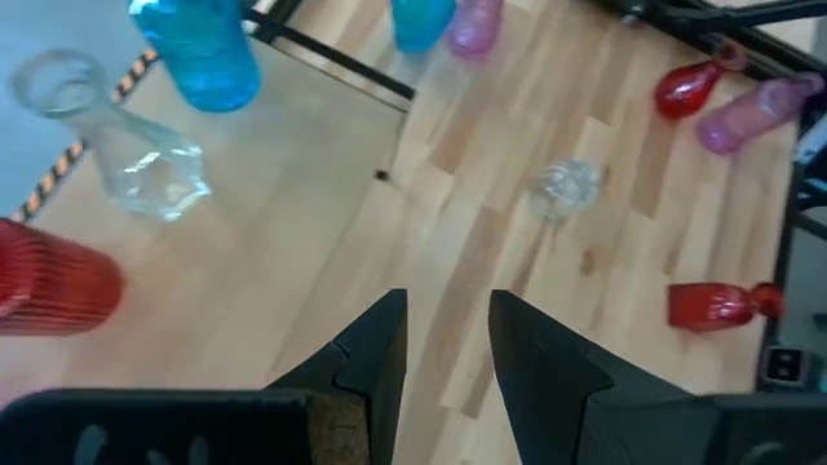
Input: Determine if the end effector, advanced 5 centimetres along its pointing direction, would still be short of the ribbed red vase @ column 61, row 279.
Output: Yes.
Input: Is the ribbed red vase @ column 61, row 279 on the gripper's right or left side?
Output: left
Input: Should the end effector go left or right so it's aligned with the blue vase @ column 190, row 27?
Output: left
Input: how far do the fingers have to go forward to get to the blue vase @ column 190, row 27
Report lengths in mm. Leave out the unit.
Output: 182
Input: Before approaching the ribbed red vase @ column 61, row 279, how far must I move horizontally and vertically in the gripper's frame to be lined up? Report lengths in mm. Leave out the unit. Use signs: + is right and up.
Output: [-204, -44]
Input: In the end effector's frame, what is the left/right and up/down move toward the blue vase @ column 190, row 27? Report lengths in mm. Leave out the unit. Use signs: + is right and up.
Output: [-148, 89]
